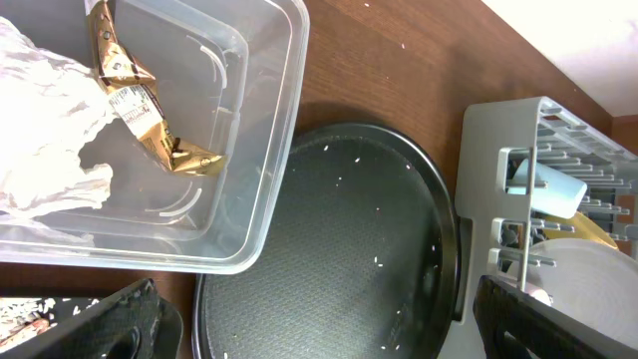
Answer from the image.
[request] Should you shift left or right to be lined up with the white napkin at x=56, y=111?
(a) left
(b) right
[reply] (a)
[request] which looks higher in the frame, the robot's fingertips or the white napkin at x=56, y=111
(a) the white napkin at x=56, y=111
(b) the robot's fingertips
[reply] (a)
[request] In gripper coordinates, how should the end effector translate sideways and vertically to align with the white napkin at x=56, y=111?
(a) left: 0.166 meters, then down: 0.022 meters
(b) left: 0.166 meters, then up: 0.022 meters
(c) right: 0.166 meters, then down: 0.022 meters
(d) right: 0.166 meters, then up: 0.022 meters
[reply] (b)
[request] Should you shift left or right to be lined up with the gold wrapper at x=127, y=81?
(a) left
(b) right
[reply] (a)
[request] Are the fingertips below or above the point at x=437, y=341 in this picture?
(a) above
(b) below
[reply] (a)
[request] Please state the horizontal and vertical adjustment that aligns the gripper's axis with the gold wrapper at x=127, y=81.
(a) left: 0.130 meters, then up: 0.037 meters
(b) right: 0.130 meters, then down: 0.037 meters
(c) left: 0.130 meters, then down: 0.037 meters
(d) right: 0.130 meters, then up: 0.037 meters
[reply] (a)
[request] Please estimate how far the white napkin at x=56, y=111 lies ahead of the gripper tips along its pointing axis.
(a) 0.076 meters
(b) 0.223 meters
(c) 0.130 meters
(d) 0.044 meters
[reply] (c)
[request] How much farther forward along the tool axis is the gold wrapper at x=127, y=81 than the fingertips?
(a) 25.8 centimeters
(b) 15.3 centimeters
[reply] (b)
